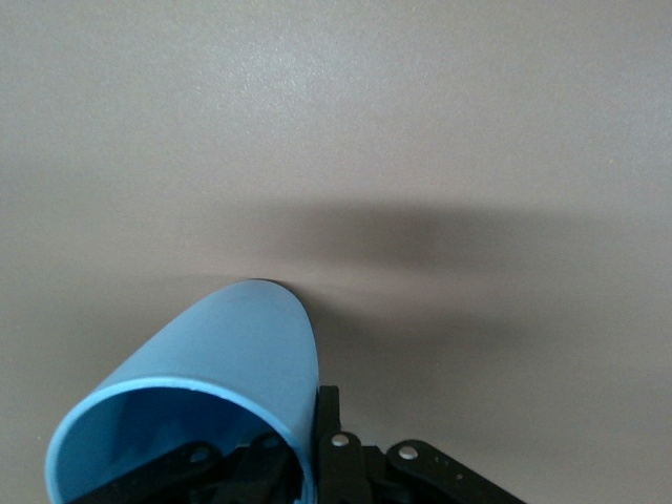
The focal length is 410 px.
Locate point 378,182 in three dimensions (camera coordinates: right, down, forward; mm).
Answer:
(19, -35, 192)

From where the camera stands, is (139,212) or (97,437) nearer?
(97,437)

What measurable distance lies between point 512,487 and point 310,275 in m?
0.182

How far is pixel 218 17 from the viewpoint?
0.173 meters

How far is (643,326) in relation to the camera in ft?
0.690

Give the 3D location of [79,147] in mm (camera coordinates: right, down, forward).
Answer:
(-123, -52, 191)

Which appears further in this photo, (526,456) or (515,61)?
(526,456)

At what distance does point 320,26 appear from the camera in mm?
173

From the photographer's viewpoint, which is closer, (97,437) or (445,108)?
(97,437)

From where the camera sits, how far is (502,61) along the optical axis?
6.87 inches

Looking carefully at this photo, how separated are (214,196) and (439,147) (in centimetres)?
10.9

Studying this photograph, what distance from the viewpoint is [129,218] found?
20.1 cm

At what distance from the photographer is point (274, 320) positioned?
0.492 feet

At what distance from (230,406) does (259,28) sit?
0.163 meters

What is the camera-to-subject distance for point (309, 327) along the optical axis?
18.2 centimetres

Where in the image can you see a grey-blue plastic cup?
(201, 394)

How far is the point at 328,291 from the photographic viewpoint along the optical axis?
0.688 feet

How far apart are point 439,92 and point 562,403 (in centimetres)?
18.1
